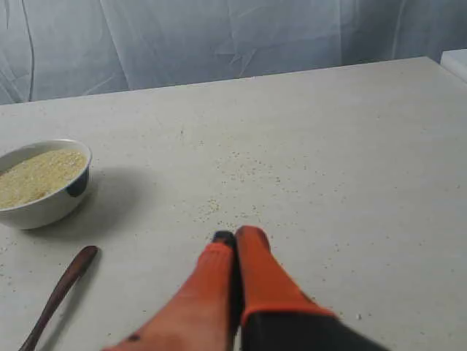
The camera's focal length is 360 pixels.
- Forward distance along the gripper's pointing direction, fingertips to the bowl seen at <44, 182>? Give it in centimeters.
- 25.7cm
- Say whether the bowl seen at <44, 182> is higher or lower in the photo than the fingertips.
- higher
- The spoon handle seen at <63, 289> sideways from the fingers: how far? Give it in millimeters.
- left: 146mm
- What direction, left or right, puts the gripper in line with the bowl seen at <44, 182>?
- left
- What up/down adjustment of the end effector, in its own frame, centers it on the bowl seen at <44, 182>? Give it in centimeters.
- down: 8.4cm
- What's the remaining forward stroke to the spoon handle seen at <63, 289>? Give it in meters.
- 0.156m
